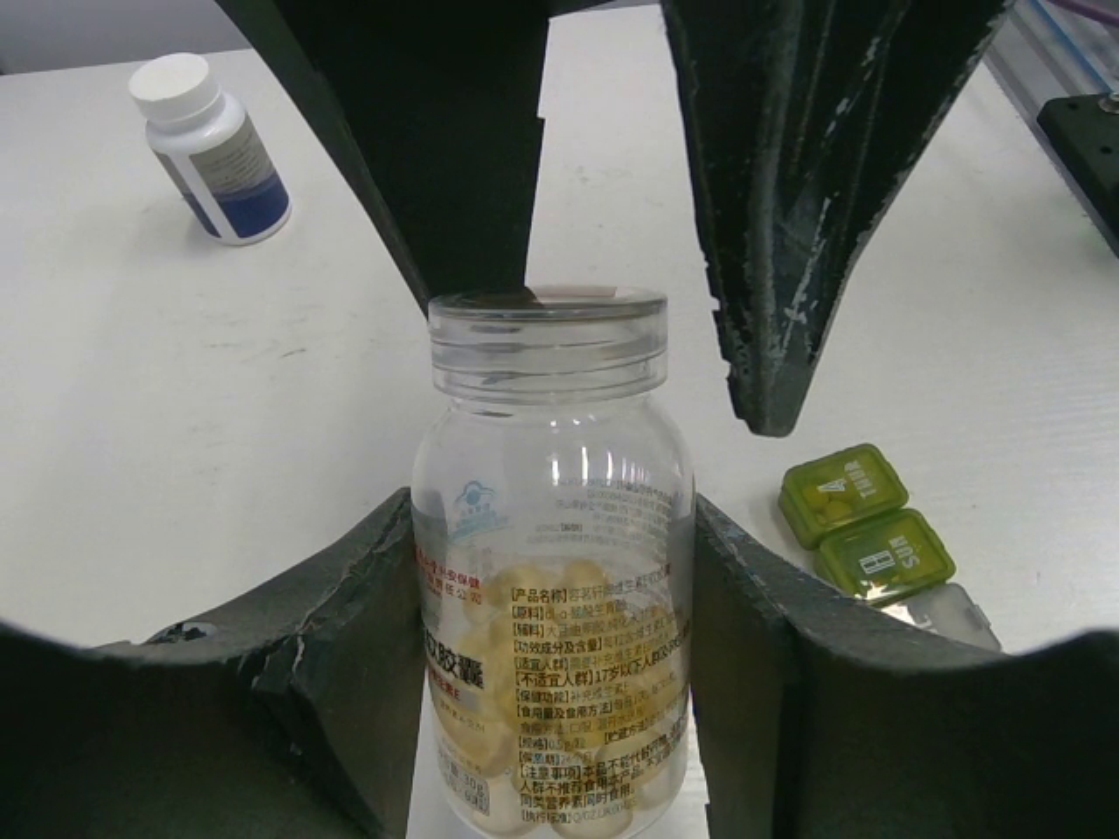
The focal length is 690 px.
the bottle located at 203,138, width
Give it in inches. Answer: Around 1.9 in, I'd say.
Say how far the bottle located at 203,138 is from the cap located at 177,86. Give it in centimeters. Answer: About 2.4 cm, straight-line.
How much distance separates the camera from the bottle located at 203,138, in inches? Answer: Close to 13.1 in.
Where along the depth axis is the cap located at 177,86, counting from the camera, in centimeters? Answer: Somewhere near 31.9 cm.
